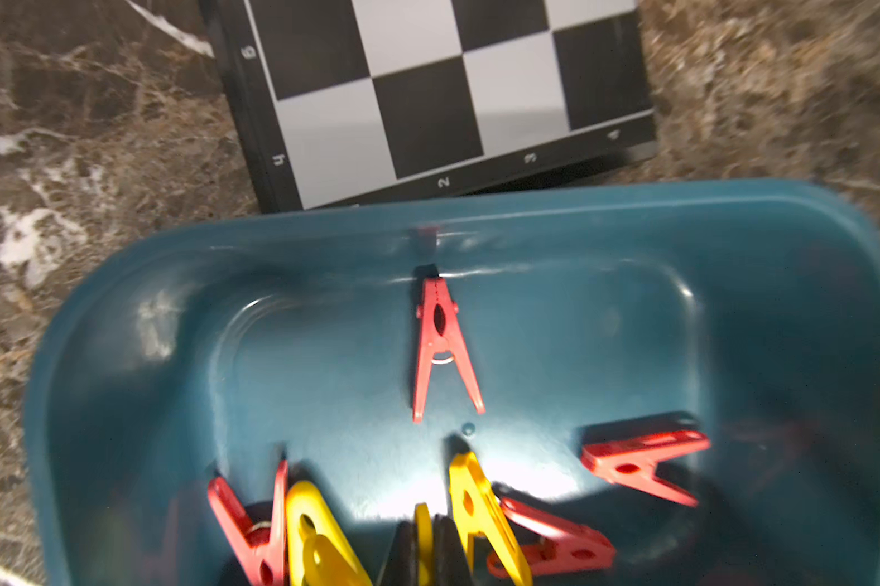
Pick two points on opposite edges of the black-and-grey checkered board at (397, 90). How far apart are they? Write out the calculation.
Actual size ~ 14.2 cm
Edge pixels: (231, 105), (644, 68)
Apparent size = sqrt((644 - 231)**2 + (105 - 68)**2) = 415 px
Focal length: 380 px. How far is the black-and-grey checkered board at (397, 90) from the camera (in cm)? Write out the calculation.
Depth = focal length * actual size / apparent size = 380 * 14.2 / 415 = 13.0 cm
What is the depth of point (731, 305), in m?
0.16
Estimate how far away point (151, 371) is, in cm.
12.4
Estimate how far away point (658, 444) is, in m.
0.17
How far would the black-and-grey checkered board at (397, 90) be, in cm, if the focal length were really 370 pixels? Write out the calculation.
Depth = focal length * actual size / apparent size = 370 * 14.2 / 415 = 12.7 cm
